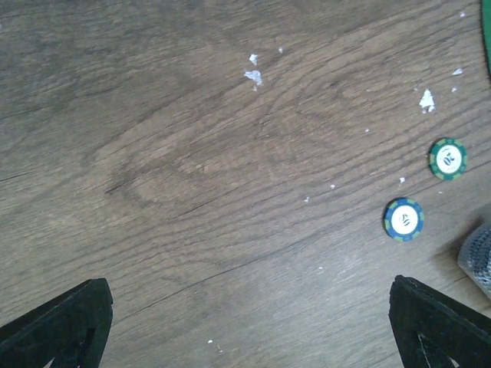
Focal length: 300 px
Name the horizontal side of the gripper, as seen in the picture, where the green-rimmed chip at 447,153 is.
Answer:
right
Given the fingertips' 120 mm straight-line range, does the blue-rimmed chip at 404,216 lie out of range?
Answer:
yes
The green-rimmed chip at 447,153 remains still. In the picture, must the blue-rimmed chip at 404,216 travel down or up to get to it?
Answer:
up
